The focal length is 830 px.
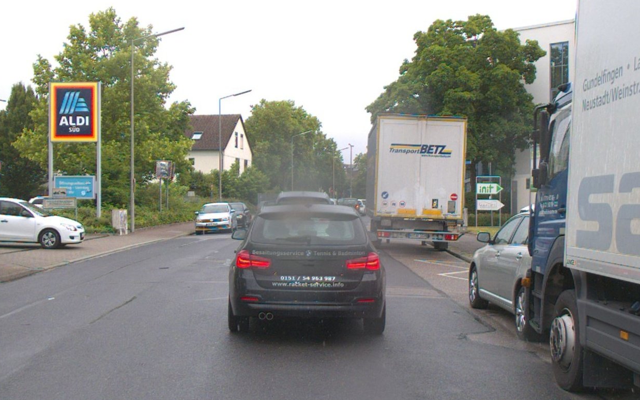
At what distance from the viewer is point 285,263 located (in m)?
8.49

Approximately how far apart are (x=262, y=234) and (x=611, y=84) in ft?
12.9

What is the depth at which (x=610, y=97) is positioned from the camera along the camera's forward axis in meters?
6.09

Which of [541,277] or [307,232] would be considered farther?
[307,232]

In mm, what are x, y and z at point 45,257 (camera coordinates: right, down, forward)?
(-7461, 1493, 22532)

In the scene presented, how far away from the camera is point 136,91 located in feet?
151

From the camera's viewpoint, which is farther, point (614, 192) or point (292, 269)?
point (292, 269)

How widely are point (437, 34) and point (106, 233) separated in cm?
3060

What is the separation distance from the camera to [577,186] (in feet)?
21.8

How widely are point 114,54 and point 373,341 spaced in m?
39.1

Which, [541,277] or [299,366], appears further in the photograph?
[541,277]

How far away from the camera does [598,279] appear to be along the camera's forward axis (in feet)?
21.0

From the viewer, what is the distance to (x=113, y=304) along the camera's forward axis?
12.1 metres

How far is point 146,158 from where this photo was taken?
45615 mm

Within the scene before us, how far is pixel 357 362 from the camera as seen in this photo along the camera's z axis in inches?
311

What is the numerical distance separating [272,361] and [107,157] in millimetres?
36180

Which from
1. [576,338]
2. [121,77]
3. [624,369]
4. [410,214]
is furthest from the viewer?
[121,77]

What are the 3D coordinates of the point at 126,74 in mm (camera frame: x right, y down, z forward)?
(-10638, -6614, 45647)

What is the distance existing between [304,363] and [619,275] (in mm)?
3158

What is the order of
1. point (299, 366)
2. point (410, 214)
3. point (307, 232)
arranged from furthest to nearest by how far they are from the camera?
point (410, 214) → point (307, 232) → point (299, 366)

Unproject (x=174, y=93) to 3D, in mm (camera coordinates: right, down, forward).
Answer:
(-8418, -5868, 47993)

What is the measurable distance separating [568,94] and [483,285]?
487 centimetres

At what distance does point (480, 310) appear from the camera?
12.2m
